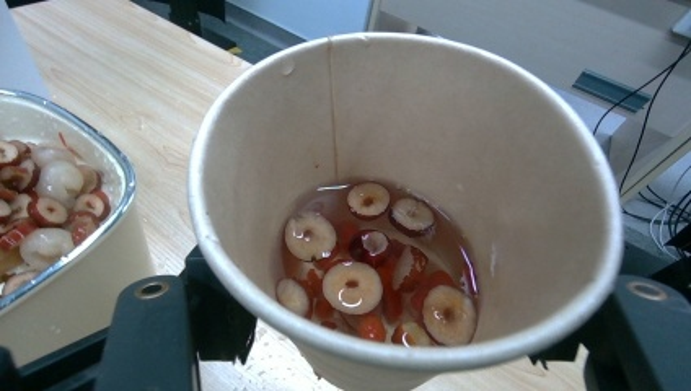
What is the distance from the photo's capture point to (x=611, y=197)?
6.8cm

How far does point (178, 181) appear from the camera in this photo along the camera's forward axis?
1.119ft

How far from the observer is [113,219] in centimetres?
15.7

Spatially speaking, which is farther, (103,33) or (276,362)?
(103,33)

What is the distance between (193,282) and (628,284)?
0.084 metres

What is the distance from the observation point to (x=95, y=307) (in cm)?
17.3

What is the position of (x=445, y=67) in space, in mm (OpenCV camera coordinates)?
(29, -36, 100)

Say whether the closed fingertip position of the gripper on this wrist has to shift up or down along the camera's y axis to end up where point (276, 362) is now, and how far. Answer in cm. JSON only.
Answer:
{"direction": "down", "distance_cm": 11.1}

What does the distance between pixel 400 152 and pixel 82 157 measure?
0.610 feet

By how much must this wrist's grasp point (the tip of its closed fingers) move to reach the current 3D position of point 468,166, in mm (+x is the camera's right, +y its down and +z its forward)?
(33, -18, 6)

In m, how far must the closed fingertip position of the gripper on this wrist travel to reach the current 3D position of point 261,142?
0.042

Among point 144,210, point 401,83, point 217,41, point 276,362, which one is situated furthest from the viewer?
point 217,41

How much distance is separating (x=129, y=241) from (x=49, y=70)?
1.228 feet

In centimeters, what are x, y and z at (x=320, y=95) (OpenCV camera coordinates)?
(-0.7, -3.1, 10.9)

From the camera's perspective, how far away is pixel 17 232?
0.151 m

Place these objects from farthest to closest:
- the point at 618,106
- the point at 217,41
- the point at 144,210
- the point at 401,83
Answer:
the point at 217,41 → the point at 618,106 → the point at 144,210 → the point at 401,83

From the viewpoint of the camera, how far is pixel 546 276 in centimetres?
7.9

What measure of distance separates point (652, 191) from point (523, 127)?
1.841 meters

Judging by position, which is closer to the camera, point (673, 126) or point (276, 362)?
point (276, 362)

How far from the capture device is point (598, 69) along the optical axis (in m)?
1.145

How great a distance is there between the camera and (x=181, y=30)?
52.3cm

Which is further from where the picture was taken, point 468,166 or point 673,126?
point 673,126

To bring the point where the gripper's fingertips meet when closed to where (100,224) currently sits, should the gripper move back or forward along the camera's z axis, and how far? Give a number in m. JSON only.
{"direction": "forward", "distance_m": 0.070}

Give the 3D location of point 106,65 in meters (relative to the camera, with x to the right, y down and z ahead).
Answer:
(-0.297, -0.163, 0.438)

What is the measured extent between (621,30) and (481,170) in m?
1.327

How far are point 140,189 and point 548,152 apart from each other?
1.119 ft

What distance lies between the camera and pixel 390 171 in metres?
0.148
